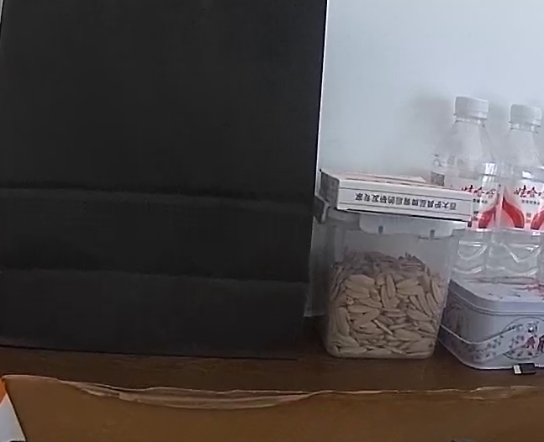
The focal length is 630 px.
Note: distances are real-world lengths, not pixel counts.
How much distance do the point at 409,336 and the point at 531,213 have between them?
185 mm

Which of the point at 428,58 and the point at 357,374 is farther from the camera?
the point at 428,58

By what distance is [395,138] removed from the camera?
1.969 ft

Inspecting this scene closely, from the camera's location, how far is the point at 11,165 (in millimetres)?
456

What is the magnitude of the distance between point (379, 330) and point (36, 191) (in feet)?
0.968

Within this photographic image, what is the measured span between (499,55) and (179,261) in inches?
15.03

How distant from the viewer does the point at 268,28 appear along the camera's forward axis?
460 mm

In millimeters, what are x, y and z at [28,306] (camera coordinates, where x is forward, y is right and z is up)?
(473, -195, -66)

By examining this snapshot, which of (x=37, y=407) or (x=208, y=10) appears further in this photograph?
(x=208, y=10)

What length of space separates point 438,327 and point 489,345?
1.86 inches

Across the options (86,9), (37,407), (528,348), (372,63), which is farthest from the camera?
(372,63)

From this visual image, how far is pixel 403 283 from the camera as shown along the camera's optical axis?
0.499 m

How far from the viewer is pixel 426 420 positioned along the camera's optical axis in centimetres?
28.9

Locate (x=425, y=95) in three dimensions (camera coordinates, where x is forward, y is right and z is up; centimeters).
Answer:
(59.6, 14.9, 12.5)

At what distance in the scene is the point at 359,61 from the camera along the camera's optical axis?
583 mm

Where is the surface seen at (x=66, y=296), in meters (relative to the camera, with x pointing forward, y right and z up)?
(0.474, -0.162, -0.057)

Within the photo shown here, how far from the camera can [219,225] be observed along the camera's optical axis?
0.479m

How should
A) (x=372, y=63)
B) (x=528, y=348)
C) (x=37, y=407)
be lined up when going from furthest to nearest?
(x=372, y=63) → (x=528, y=348) → (x=37, y=407)

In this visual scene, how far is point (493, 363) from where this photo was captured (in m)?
0.499

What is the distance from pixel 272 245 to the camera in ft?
1.591

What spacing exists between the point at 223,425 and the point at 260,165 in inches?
9.48

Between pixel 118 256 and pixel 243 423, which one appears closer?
pixel 243 423

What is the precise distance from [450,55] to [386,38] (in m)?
0.067
